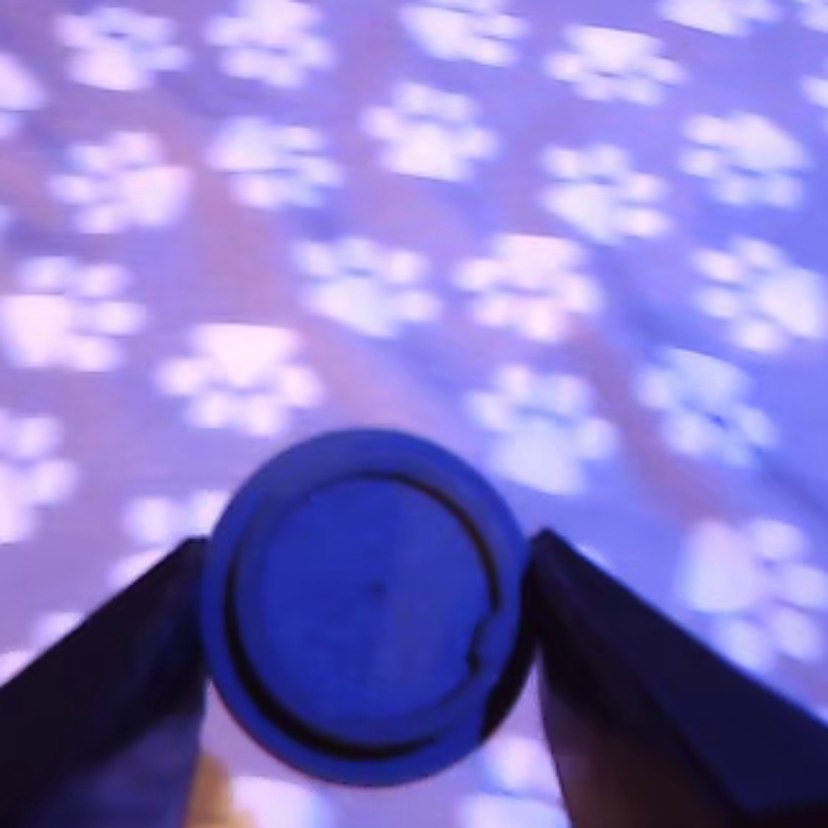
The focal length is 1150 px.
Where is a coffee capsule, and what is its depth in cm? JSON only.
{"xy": [365, 606], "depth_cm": 11.7}
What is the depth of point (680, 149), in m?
0.314
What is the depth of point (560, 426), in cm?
27.2
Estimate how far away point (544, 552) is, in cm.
12.0
